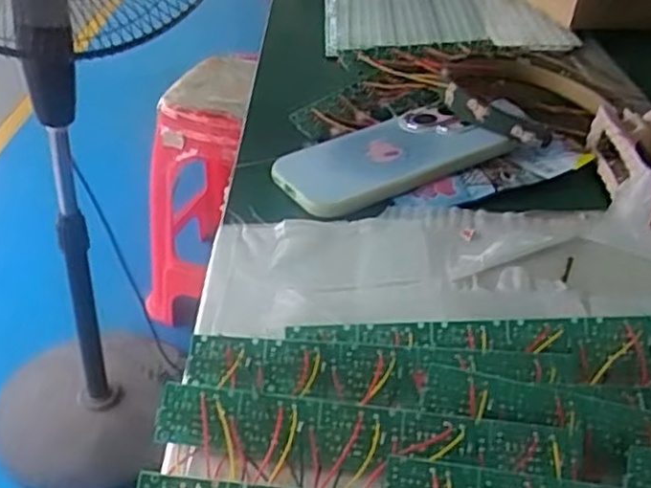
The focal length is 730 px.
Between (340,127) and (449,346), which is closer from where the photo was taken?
(449,346)

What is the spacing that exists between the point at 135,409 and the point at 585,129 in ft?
3.07

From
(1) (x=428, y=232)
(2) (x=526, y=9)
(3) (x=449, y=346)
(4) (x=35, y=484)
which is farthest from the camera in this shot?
(4) (x=35, y=484)

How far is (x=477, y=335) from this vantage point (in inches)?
13.32

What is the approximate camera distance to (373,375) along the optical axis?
1.089 feet

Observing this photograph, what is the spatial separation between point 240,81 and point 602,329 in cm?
109.9

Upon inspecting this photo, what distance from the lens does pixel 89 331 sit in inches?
46.59

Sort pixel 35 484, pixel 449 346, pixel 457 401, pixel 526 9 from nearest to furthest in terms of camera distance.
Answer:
pixel 457 401, pixel 449 346, pixel 526 9, pixel 35 484

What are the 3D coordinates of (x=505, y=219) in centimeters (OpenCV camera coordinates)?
(11.1, -1.5, 45.0)

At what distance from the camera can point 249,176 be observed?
513 mm

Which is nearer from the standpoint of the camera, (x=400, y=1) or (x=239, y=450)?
(x=239, y=450)

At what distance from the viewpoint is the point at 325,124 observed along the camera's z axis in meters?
0.55

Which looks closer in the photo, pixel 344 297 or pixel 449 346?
pixel 449 346

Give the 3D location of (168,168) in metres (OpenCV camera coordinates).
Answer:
(-0.287, -0.137, 1.331)

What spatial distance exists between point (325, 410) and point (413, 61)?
373 mm

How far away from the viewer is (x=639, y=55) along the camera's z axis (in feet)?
2.38

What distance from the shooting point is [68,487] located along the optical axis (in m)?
1.18

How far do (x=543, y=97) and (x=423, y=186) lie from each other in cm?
18.4

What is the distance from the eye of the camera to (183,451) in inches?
12.27

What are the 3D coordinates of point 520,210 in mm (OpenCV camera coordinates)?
(123, -21, 459)

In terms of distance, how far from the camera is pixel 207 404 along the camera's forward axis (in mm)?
314

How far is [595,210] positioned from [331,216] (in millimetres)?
164

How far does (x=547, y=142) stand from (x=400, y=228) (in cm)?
13.4
